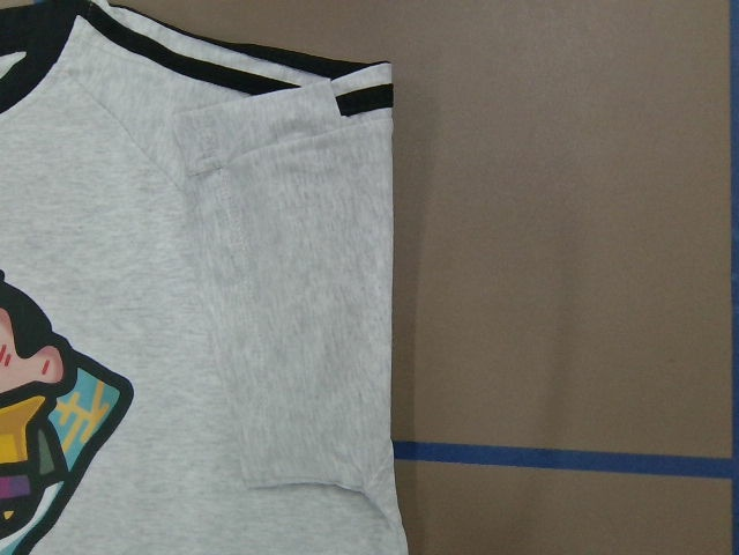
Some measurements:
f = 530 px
* **measured depth of the point at (x=179, y=22):** 0.318 meters
* **the point at (x=370, y=59) to the point at (x=440, y=60) dist:** 0.040 meters
* **line length the point at (x=440, y=63) to the point at (x=179, y=22):** 0.158 meters
* **distance camera to the point at (x=6, y=130):** 0.324 meters
* **the point at (x=173, y=49) camera range:** 0.312 meters
* **measured depth of the point at (x=440, y=60):** 0.296 meters
* **depth reading for the point at (x=370, y=59):** 0.302 meters
* **measured depth of the point at (x=440, y=63):** 0.296 meters
